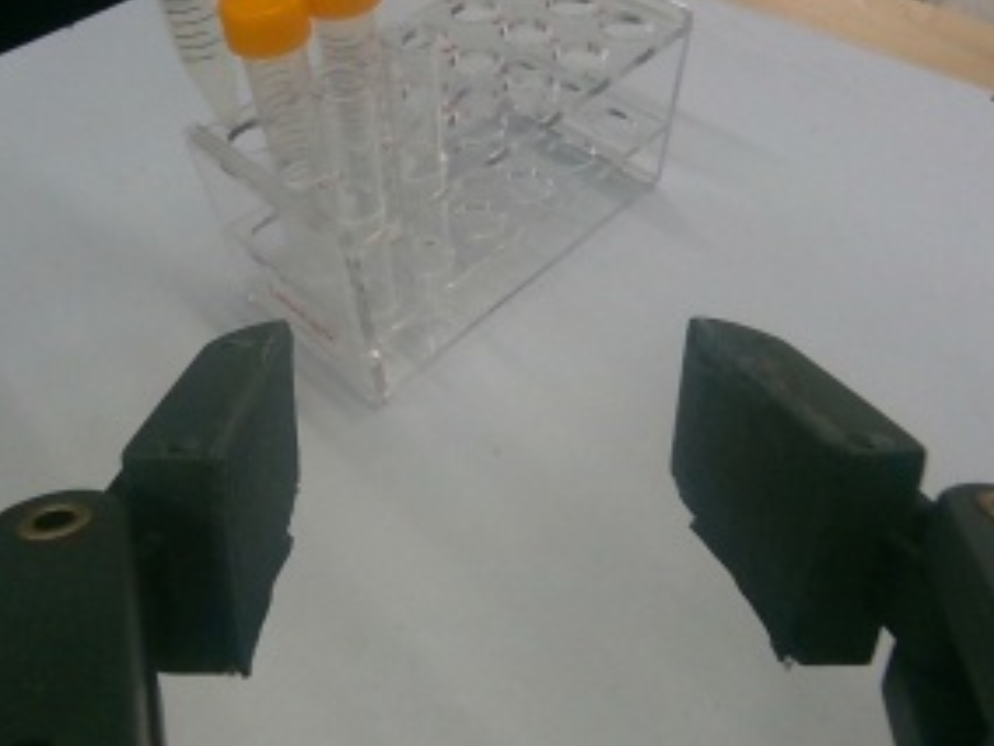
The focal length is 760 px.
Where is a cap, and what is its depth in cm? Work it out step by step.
Location: (257, 26)
Endpoints: (225, 25), (307, 5)
Span in the image = sqrt((307 - 225)^2 + (25 - 5)^2) = 84 px
Actual span: about 2.0 cm
Distance = focal length * actual span / span in the image = 760 * 2.0 / 84 = 18.1 cm
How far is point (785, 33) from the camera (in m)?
0.372
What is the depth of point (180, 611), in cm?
7.8
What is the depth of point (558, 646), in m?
0.203
